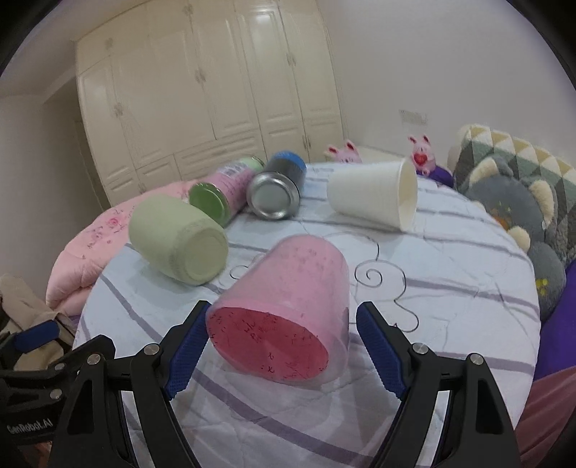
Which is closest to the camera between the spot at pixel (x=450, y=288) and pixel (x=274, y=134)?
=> The spot at pixel (x=450, y=288), I think.
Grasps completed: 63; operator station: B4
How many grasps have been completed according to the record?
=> 63 grasps
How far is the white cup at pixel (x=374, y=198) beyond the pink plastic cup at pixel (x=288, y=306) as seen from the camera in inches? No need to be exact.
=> The gap is 4 inches.
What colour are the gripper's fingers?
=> Black.
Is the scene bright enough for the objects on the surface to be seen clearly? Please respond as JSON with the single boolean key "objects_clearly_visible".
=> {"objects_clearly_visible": true}
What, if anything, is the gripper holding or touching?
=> A pink, faceted, cup-like object is positioned between the gripper's fingers, although a firm grip is not evident.
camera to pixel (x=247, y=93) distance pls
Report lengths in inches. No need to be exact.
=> Roughly 61 inches from the viewpoint.
